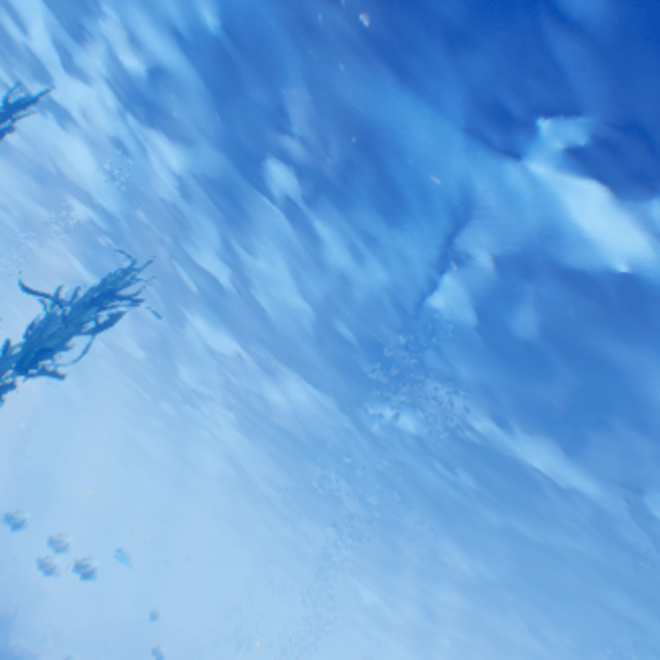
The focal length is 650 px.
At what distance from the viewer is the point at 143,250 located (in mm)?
21716

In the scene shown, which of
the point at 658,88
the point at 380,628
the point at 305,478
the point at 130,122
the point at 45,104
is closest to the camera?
the point at 658,88

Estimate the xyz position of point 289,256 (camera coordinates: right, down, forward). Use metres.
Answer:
(-1.10, -1.96, 16.66)

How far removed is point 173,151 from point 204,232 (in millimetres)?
2952

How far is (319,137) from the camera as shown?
12.6m

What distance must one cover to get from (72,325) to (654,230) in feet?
28.8

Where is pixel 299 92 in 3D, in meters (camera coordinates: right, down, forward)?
(-0.60, -4.57, 11.91)

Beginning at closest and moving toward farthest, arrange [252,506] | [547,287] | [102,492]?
[547,287]
[252,506]
[102,492]

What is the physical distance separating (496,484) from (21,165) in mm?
19130

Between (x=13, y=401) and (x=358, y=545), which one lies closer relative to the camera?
(x=358, y=545)

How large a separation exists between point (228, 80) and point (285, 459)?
20150mm

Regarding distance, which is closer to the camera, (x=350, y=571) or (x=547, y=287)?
(x=547, y=287)

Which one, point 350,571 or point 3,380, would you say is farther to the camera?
point 350,571

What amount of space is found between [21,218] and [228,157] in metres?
16.2

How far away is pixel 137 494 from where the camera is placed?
69135mm

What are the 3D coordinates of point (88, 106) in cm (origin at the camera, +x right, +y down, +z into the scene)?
(-665, -614, 1659)

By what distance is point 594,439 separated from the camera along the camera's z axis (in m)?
15.3

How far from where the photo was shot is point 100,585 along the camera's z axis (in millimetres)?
52774

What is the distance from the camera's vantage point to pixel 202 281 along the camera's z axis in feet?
68.3

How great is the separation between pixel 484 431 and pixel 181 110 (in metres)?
11.1

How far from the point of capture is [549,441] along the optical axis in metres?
16.4

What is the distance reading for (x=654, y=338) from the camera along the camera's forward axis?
11969 millimetres

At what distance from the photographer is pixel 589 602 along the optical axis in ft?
72.5
